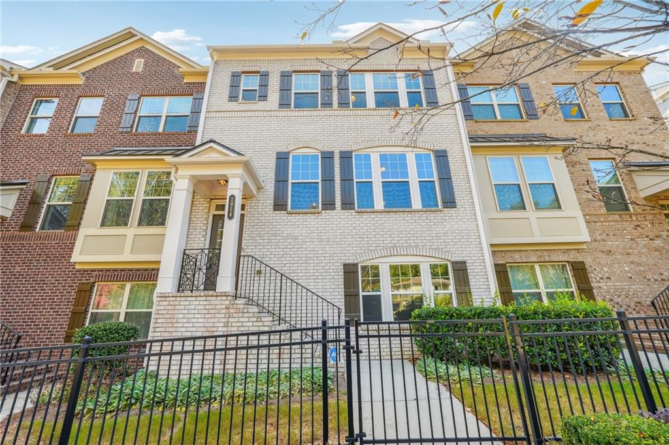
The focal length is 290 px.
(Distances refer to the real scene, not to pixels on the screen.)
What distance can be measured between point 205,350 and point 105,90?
40.2 feet

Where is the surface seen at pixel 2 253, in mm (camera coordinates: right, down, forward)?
(-9766, 912, 8609)

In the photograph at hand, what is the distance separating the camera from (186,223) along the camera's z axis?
24.9ft

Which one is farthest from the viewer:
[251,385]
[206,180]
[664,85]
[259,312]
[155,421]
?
[206,180]

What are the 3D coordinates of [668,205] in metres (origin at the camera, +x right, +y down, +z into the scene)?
(10.63, -0.55, 9.31)

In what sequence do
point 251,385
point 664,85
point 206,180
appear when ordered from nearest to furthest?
1. point 664,85
2. point 251,385
3. point 206,180

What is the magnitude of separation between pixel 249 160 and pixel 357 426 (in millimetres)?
6185

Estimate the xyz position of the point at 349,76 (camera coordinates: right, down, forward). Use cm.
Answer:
(52, -520, 1039)

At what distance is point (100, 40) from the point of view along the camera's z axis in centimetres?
1191

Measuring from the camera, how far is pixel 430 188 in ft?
29.1

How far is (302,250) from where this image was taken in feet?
26.7

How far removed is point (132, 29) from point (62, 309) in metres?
10.8

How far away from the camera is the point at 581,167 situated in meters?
9.90

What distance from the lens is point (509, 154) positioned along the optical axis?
9.61 meters

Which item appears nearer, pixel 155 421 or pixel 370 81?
pixel 155 421

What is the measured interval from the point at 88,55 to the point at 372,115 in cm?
1207

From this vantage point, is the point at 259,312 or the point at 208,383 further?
the point at 259,312

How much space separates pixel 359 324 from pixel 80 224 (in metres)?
9.67

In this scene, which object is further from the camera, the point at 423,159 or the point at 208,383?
the point at 423,159

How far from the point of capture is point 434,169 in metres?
9.03

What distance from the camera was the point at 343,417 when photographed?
3975mm

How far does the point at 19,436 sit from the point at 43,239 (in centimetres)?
677

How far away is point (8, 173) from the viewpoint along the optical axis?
9.66m
